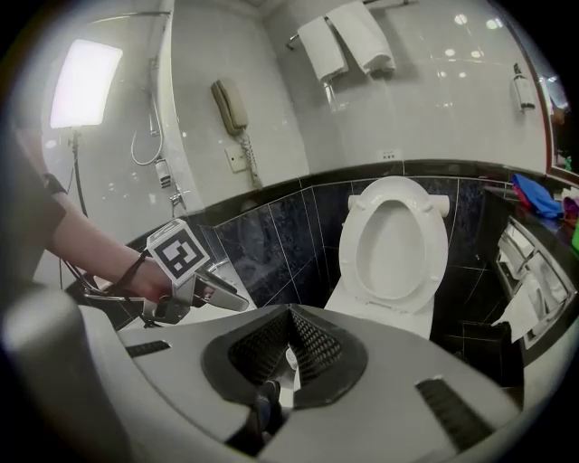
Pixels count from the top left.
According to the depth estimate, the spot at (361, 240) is 41.9 cm from the camera.
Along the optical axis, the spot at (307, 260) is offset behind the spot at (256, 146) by 30.9 cm.
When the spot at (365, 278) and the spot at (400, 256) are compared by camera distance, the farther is the spot at (365, 278).
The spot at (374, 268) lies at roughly 44.6 cm from the camera.
